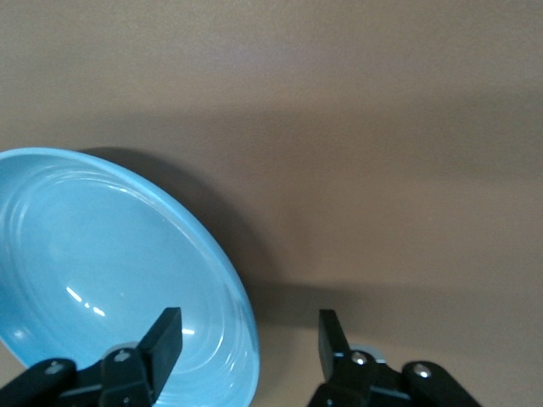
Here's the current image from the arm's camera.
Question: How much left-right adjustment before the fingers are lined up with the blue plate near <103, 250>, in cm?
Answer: 9.0 centimeters left

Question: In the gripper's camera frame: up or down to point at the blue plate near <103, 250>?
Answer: Up

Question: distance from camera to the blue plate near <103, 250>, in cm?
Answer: 19.4 centimeters

